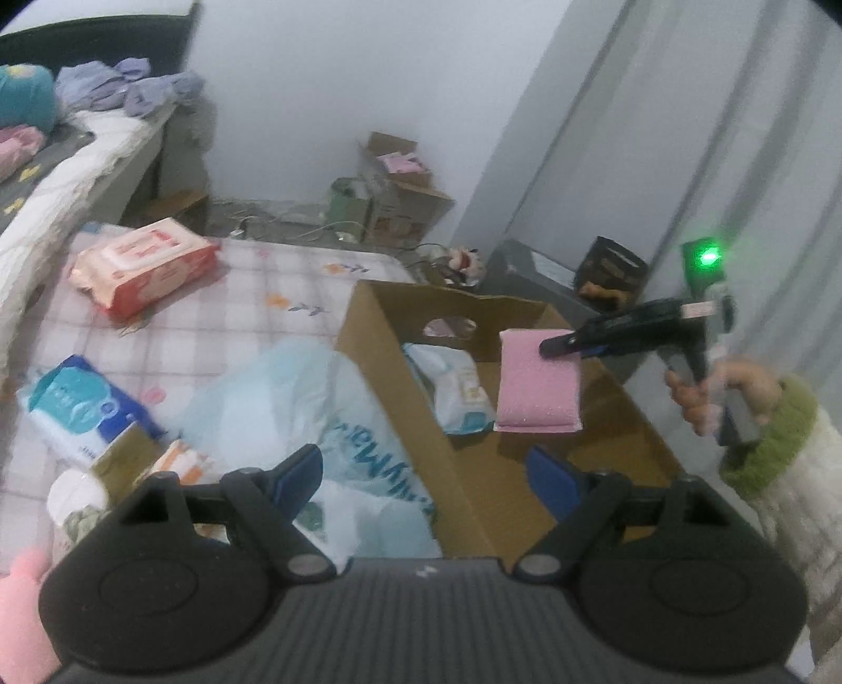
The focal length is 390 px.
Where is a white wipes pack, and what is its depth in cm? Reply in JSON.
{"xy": [455, 392], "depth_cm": 42.3}
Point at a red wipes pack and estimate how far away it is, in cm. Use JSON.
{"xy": [142, 269], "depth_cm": 35.4}
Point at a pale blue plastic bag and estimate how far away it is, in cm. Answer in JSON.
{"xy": [295, 405], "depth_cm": 23.8}
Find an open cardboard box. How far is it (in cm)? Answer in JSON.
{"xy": [379, 342], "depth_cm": 33.1}
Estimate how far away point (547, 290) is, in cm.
113.6
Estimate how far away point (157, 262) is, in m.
0.373
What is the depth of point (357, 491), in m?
0.211
